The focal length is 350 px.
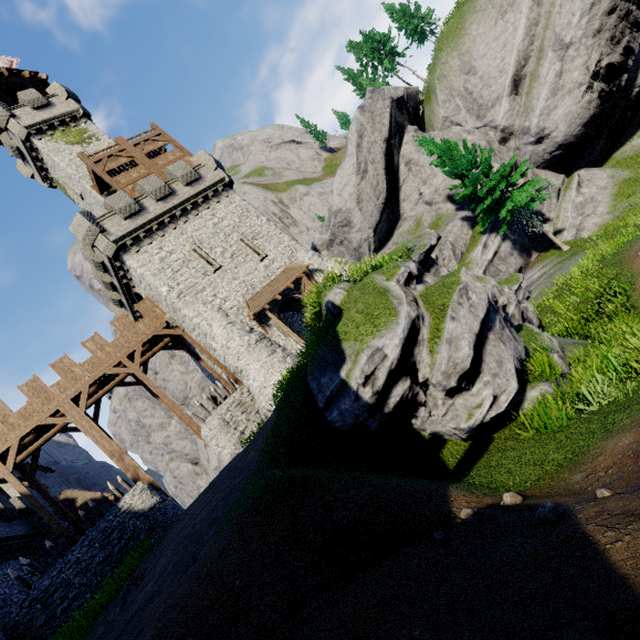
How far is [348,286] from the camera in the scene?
11.6 m

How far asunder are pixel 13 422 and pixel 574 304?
98.5 feet

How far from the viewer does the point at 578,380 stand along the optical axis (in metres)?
8.53

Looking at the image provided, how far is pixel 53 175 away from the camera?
3103cm

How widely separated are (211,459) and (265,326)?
38557mm

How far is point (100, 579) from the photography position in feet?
54.8

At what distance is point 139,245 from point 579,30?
35376 millimetres

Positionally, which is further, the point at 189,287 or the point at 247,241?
the point at 247,241

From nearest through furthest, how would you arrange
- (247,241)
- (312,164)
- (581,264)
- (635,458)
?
(635,458) < (581,264) < (247,241) < (312,164)

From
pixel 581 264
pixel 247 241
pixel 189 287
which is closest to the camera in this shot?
pixel 581 264

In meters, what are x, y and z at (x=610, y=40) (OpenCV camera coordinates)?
(21.38, -20.59, 26.53)

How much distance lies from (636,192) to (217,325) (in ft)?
106

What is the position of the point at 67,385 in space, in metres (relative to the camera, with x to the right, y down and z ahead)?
(-15.20, 3.93, 21.13)

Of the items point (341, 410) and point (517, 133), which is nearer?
point (341, 410)

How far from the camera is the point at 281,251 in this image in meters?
26.0

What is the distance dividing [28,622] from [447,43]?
5093 cm

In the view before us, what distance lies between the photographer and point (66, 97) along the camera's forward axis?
30725 mm

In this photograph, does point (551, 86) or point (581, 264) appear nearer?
point (581, 264)

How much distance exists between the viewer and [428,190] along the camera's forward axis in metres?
33.2

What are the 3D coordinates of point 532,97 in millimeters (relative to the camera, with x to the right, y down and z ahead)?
(17418, -18259, 29493)

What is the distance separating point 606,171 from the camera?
29793 mm

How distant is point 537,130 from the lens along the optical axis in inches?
1144

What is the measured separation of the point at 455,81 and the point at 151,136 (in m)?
27.3
